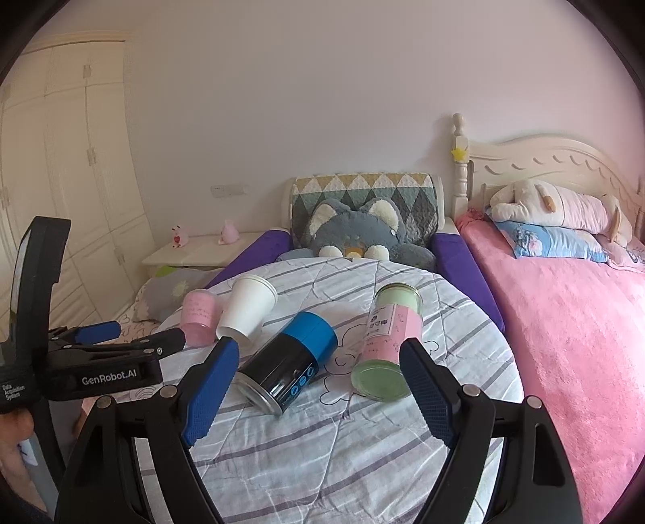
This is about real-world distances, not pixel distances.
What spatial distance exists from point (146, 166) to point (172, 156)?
1.126 ft

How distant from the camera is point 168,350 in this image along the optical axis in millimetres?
140

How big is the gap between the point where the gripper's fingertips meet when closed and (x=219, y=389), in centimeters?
5.9

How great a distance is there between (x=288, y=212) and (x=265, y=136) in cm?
47.2

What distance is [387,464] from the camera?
165 mm

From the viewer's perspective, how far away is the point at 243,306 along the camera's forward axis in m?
0.323

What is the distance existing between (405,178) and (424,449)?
1073 mm

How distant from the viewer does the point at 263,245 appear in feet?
3.306

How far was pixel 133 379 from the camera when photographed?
97mm

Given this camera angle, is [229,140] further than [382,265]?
Yes

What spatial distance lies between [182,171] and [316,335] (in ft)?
5.450

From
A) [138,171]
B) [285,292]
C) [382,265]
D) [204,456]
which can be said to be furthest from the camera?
[138,171]

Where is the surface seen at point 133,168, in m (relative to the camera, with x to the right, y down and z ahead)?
(-1.515, -0.885, 1.481)

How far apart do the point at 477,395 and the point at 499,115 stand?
1.347 meters

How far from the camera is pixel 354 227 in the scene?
3.073 ft

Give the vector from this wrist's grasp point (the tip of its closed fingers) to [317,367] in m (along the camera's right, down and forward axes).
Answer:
(-0.002, 0.060, 0.123)

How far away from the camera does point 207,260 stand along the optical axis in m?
1.234

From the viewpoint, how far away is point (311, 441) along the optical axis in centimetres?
20.0

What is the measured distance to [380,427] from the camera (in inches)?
7.99

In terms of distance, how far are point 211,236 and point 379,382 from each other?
1.604 meters

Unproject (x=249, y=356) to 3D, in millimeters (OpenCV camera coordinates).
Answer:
(-89, 105, 307)

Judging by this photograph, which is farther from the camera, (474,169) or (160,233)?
(160,233)

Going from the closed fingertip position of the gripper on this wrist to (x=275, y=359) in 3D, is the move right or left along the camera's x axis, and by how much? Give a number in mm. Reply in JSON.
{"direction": "left", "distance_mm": 42}

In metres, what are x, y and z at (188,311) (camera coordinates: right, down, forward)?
(-0.187, 0.050, 0.323)

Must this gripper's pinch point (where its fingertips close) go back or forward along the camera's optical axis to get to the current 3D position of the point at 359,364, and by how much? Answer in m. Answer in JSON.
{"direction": "forward", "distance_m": 0.088}

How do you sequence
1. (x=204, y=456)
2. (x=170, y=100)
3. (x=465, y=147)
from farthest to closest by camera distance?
(x=170, y=100) > (x=465, y=147) > (x=204, y=456)

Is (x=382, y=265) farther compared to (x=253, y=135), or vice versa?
(x=253, y=135)
